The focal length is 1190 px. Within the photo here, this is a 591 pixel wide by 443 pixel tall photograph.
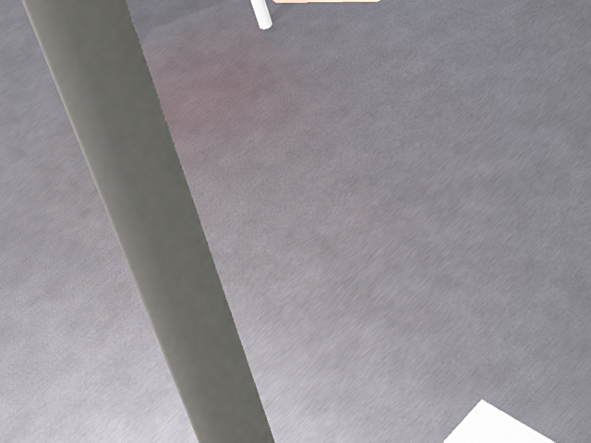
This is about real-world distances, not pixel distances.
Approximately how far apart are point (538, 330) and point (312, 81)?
32.03 inches

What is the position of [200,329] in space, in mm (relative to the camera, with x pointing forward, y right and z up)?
(659, -52, -60)

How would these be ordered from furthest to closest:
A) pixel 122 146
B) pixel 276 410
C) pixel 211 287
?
pixel 276 410 > pixel 211 287 > pixel 122 146

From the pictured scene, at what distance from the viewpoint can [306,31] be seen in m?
2.566

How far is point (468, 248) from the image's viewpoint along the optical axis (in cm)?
201.8

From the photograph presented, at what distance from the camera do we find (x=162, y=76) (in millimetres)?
2583

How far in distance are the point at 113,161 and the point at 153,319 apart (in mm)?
114

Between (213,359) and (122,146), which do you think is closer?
(122,146)

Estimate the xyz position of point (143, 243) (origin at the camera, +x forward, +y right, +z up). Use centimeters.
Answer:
(61.8, -7.9, -1.1)

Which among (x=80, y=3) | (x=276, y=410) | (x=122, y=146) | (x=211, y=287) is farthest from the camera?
(x=276, y=410)

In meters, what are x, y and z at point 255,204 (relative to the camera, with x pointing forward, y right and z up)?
(2.225, -0.075, 0.032)

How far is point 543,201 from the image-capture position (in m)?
2.051

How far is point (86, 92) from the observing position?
560 millimetres

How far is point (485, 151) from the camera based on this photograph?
217.2 cm

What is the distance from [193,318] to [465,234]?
4.697 feet

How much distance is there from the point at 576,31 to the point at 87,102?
6.308 ft

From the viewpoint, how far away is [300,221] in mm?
2165

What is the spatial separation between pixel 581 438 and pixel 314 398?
41.7 centimetres

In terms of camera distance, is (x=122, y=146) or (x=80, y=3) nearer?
(x=80, y=3)

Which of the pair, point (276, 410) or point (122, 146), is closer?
point (122, 146)

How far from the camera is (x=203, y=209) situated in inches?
88.59

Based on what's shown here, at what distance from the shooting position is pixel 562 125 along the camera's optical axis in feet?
7.116

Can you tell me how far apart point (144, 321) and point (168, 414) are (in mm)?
217
